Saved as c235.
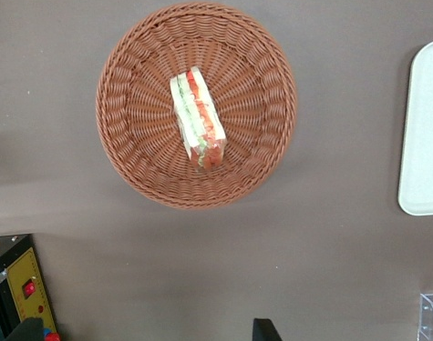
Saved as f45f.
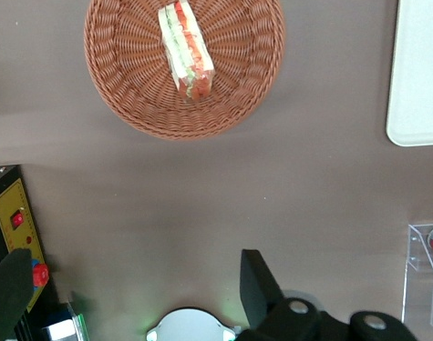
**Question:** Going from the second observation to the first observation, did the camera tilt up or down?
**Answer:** Up.

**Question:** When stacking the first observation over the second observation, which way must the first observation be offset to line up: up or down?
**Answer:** Up.

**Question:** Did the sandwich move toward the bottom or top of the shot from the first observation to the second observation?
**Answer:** Top.

